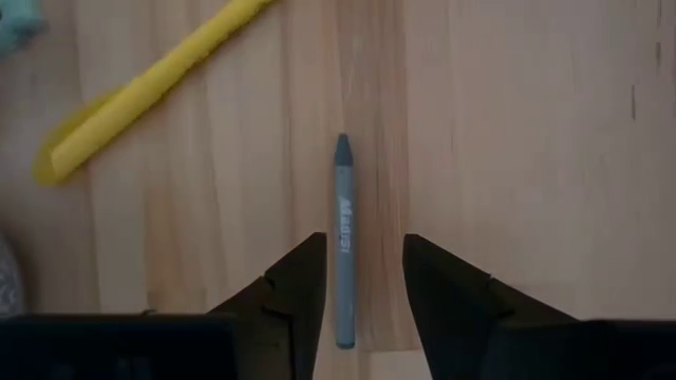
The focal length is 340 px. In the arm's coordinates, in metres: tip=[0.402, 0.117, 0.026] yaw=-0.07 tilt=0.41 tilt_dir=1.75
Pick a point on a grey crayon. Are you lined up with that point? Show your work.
Grey crayon: pixel (342, 238)
Spot straight below the gripper: (373, 242)
Offset right in the picture ≈ -0.013 m
Offset up in the picture ≈ 0.002 m
Picture right, in the arm's axes = (cos(yaw), sin(yaw)) = (cos(-0.07), sin(-0.07)) = (0.998, -0.070)
Picture up, in the arm's axes = (-sin(yaw), cos(yaw)) = (0.070, 0.998)
Move = offset right × picture right + offset up × picture up = -0.013 × (0.998, -0.070) + 0.002 × (0.070, 0.998) = (-0.013, 0.003) m
Goal = tip + move = (0.402, 0.117) + (-0.013, 0.003) = (0.389, 0.120) m
Distance to move = √((-0.013)² + 0.003²) = 0.013 m
Lined up (within 0.02 m)? 0.013 < 0.02, so yes
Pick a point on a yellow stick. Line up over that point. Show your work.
Yellow stick: pixel (137, 90)
Spot straight below the gripper: (373, 242)
Offset right in the picture ≈ -0.096 m
Offset up in the picture ≈ 0.063 m
Picture right, in the arm's axes = (cos(yaw), sin(yaw)) = (cos(-0.07), sin(-0.07)) = (0.998, -0.070)
Picture up, in the arm's axes = (-sin(yaw), cos(yaw)) = (0.070, 0.998)
Move = offset right × picture right + offset up × picture up = -0.096 × (0.998, -0.070) + 0.063 × (0.070, 0.998) = (-0.091, 0.070) m
Goal = tip + move = (0.402, 0.117) + (-0.091, 0.070) = (0.311, 0.187) m
Distance to move = √((-0.091)² + 0.070²) = 0.115 m
Lined up to begin with (within 0.02 m)? 0.115 ≥ 0.02, so no
